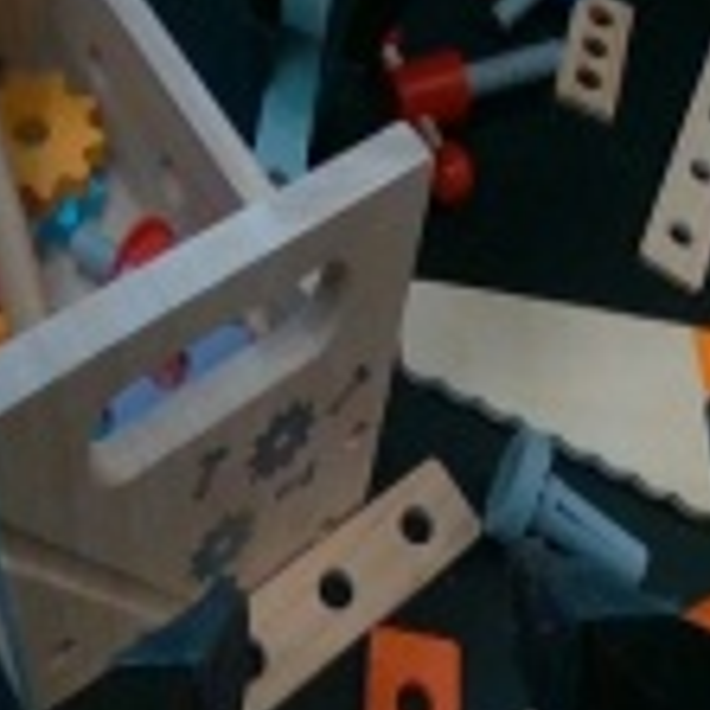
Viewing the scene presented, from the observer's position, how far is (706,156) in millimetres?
471

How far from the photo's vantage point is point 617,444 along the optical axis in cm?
37.9

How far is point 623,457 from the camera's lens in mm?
377

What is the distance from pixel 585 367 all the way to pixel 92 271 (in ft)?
0.621

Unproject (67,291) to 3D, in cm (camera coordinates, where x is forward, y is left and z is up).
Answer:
(36.5, 10.4, 1.7)

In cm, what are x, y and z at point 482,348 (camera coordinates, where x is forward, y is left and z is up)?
(39.2, -5.0, 0.1)

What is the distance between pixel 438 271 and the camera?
0.415m

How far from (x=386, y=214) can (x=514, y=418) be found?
5.76 inches

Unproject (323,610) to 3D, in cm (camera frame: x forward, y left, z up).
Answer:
(32.4, 1.0, -6.3)

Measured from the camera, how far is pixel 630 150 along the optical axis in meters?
0.471

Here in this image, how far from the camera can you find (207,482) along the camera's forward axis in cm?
26.5

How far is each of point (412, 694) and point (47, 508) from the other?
142 millimetres

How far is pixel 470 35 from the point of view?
0.493 meters

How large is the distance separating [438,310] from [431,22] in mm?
143

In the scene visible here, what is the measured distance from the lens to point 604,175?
45.9cm

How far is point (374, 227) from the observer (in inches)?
9.83
